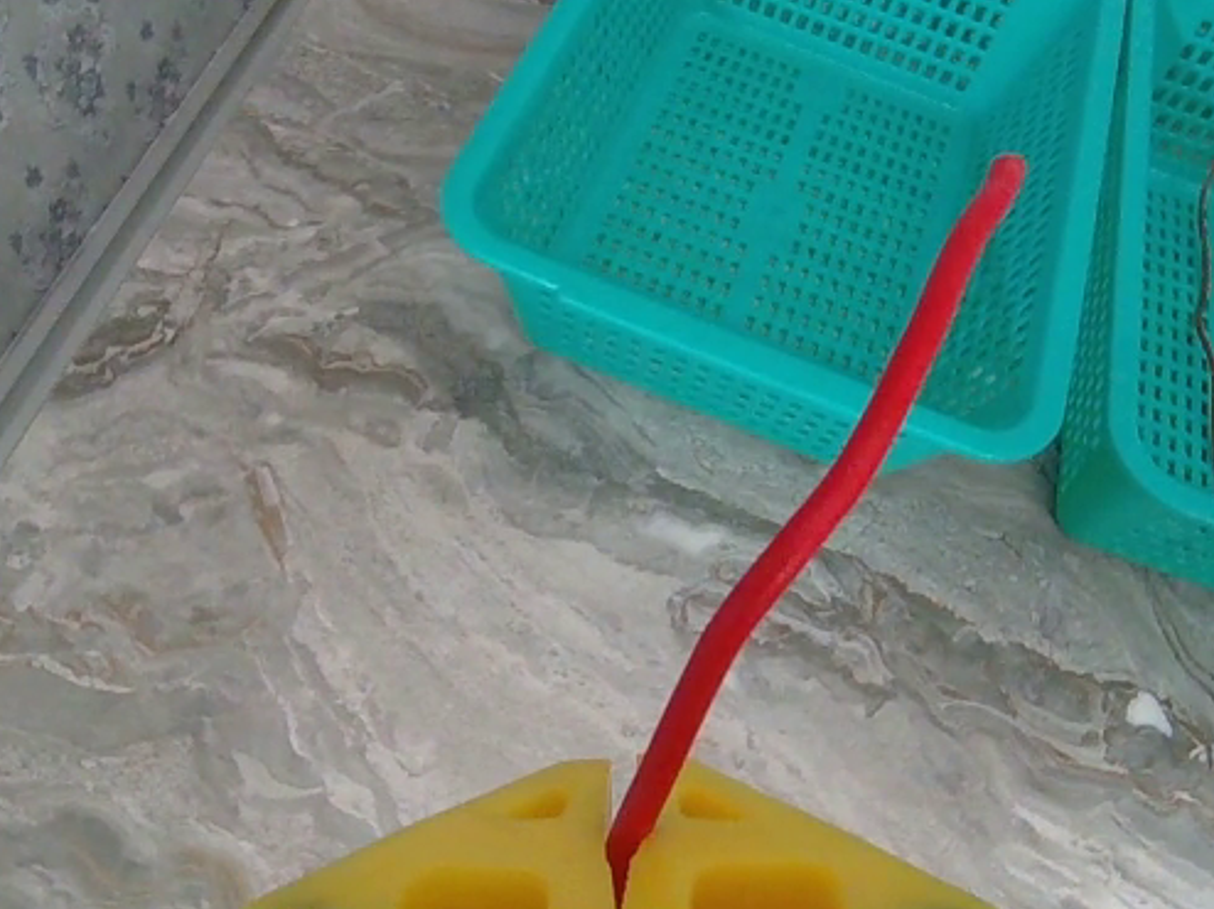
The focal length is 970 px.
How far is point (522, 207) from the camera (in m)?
0.442
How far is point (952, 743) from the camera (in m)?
0.419
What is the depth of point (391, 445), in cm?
44.7
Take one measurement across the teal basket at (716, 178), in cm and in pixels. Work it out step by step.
Actual size ≈ 26.2 cm
Opposite edges: (538, 34), (1087, 257)
Size in the image = √((1087 - 538)² + (257 - 34)²) = 593 px
